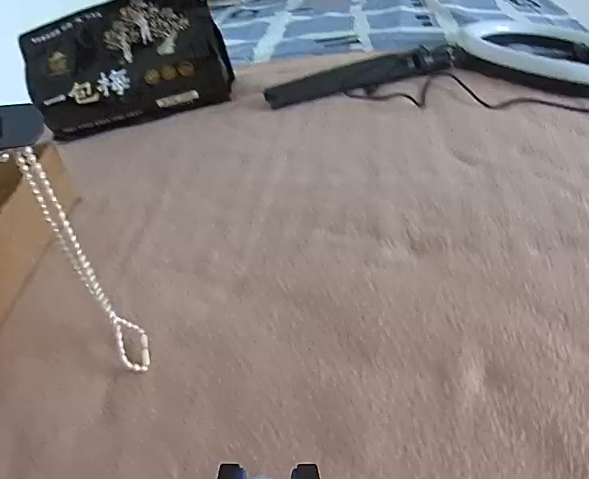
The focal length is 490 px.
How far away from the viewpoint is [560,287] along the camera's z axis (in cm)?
24.8

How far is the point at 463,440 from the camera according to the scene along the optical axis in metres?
0.191

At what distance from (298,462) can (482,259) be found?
6.25 inches

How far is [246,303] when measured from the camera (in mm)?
279

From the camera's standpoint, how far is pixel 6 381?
26.5 cm

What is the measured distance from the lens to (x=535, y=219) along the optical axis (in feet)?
0.972

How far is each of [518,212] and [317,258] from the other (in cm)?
13.7

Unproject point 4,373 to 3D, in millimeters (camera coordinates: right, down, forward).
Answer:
(-188, 78, 271)

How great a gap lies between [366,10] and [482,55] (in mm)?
428

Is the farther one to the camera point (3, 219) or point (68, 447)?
point (3, 219)

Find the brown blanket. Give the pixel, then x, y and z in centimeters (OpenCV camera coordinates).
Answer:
[438, 340], at (7.2, 4.8, 23.5)

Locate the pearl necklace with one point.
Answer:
[73, 243]

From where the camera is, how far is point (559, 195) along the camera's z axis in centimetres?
31.2

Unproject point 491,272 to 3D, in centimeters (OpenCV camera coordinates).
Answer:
(11.2, 1.5, 26.4)

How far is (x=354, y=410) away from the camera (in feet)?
0.697

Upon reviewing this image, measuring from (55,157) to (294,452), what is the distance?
327 millimetres

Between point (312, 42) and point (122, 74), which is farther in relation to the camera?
point (312, 42)

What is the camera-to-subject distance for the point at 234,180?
1.279ft

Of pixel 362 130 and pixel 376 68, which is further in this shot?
pixel 376 68
